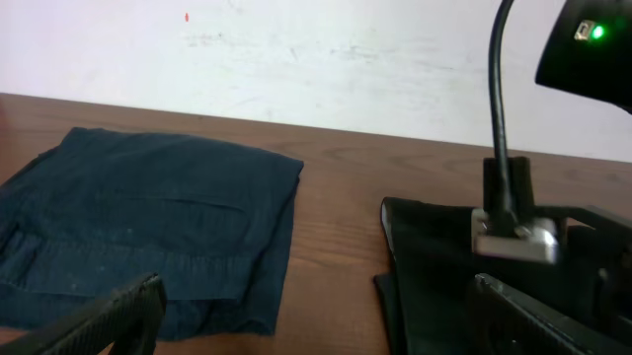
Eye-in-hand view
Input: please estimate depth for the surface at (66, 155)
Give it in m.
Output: 0.350 meters.
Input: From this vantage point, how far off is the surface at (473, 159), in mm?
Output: 579 millimeters.
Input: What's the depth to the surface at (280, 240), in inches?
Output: 13.2 inches.
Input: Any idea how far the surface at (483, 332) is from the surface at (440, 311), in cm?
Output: 21.5 centimeters.
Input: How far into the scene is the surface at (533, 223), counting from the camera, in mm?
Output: 155 millimeters.
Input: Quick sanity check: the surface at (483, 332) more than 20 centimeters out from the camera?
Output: No.
